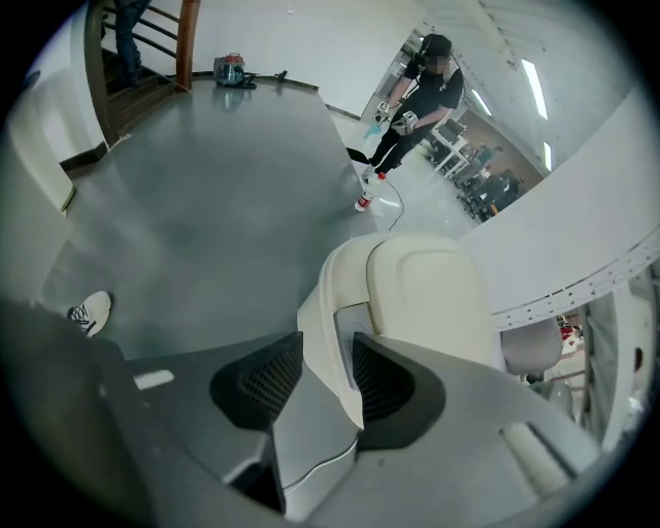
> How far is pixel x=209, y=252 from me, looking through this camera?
The depth is 459 millimeters.
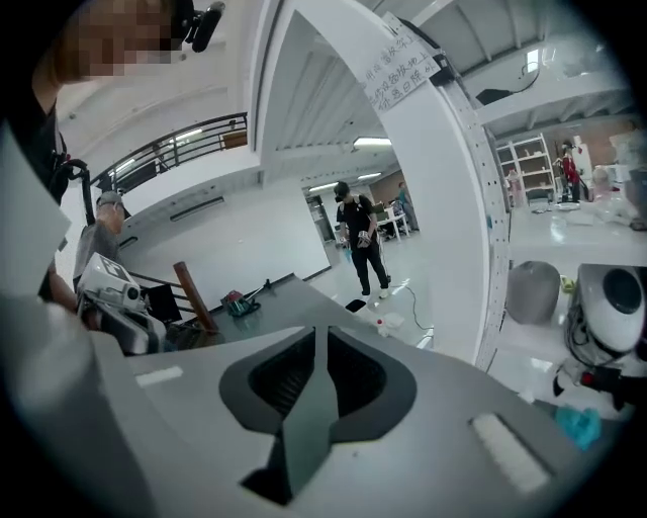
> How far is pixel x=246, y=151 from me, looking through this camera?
The depth is 2363 millimeters.
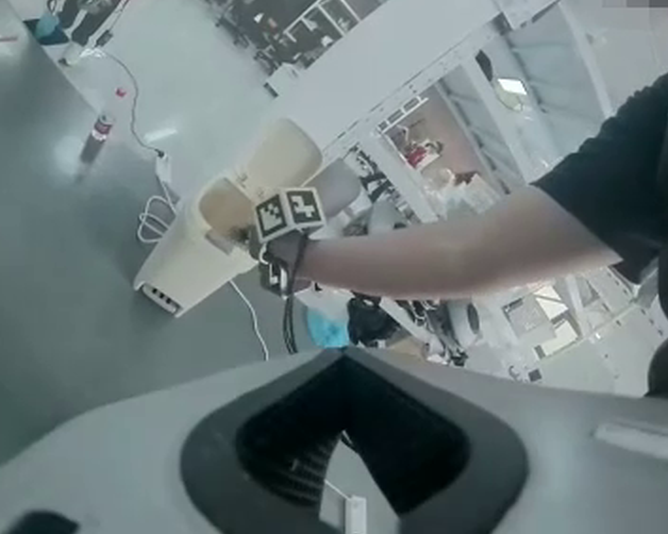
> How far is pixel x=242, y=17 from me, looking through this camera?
The depth is 3604 millimeters.
